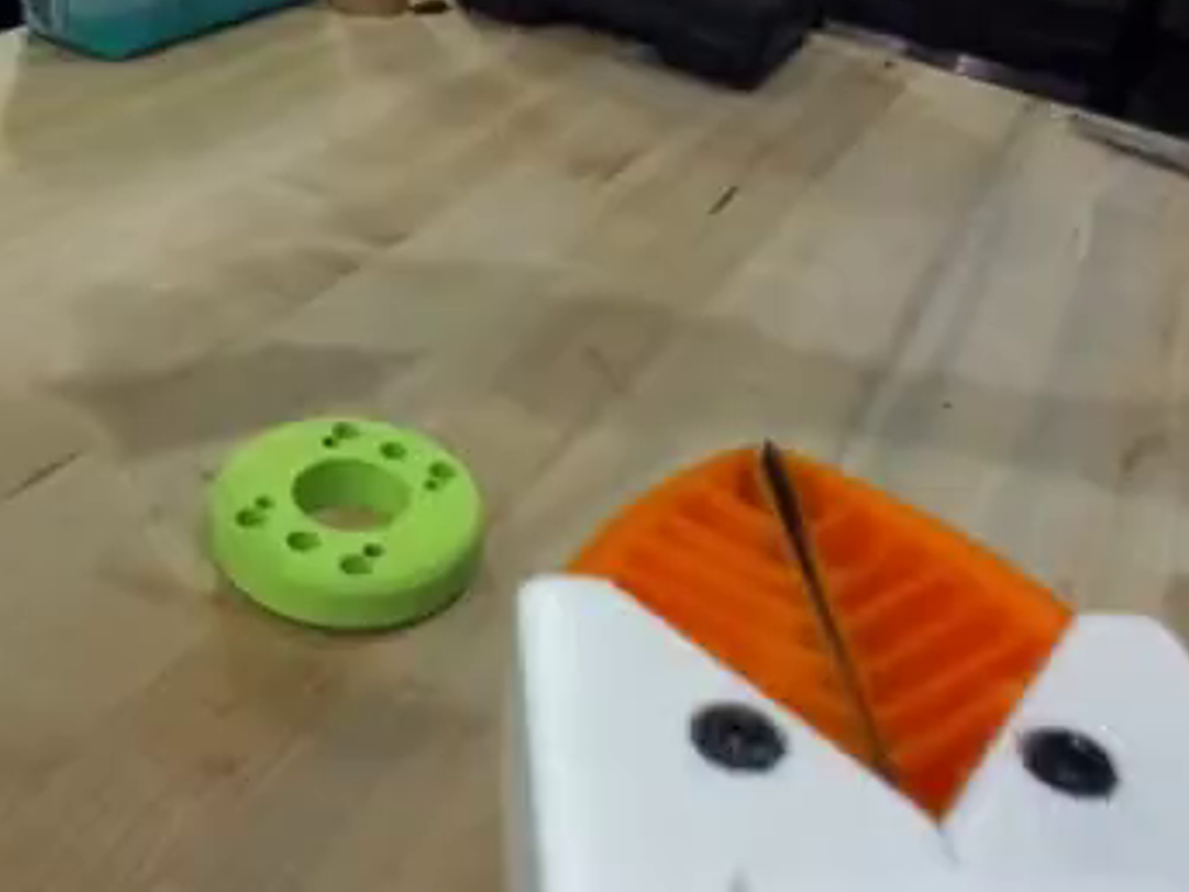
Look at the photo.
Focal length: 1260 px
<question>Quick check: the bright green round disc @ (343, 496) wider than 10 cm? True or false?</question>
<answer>false</answer>
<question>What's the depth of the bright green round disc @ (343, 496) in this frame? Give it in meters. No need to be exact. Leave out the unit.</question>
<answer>0.43</answer>
